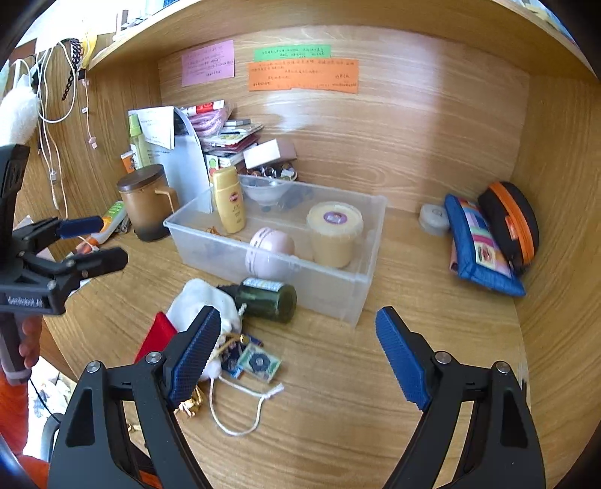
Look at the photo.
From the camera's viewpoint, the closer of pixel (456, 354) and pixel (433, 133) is pixel (456, 354).
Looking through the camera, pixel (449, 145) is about 31.0 centimetres away.
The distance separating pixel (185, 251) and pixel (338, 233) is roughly 20.0 centimetres.
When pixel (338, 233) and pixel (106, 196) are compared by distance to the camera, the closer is pixel (338, 233).
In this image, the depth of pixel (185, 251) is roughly 28.8 centimetres.
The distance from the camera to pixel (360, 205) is 31.5 centimetres.
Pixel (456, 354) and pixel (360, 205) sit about 23.3 centimetres from each other.
